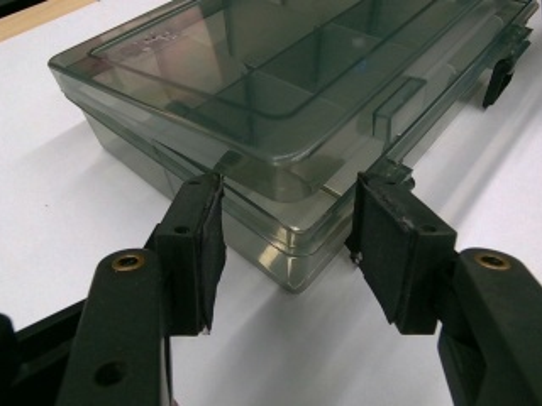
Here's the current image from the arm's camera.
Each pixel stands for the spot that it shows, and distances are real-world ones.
The straight-line distance between the spot at [24, 239] and the spot at [136, 246] is 5.0 centimeters.
The straight-line distance between the spot at [354, 271] and the spot at [358, 366] is 3.3 centimeters.
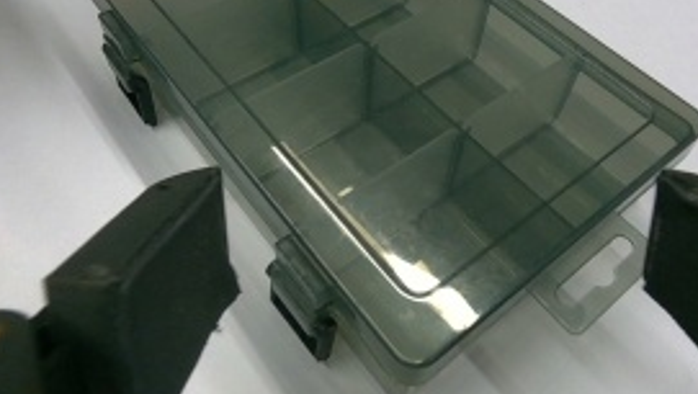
The straight-line distance between the spot at [204, 101] and the spot at [410, 160] is 6.7 centimeters.
The straight-line distance between the spot at [547, 392] and the spot at [204, 130] is 13.4 centimeters.
